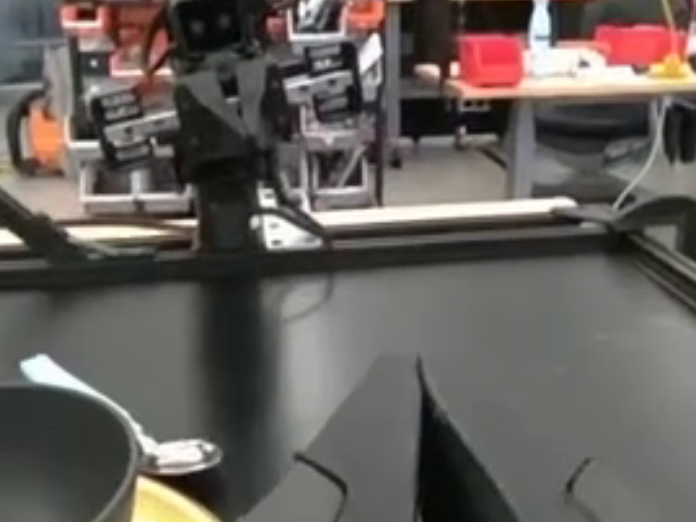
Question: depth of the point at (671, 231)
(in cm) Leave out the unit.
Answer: 79.1

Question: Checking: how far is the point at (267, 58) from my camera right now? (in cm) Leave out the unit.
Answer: 57.9

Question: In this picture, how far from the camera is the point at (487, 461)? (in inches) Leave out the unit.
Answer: 2.9

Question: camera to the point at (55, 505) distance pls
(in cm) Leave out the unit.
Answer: 35.5

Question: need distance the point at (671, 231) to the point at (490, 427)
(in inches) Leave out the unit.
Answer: 30.2

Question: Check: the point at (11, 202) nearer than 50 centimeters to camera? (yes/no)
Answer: No.

